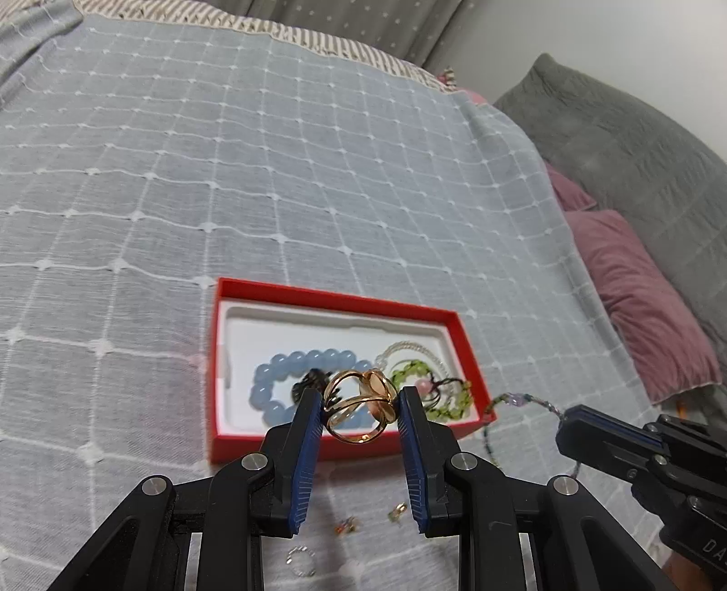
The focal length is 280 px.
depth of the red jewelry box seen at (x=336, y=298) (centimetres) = 21.5
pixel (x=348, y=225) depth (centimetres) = 38.9
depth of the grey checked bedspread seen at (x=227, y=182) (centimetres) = 33.7
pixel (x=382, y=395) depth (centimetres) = 11.8
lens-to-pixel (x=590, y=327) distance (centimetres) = 51.5
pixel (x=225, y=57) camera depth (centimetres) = 51.5
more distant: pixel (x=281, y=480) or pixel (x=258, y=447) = pixel (x=258, y=447)
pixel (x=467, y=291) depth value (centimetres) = 41.1
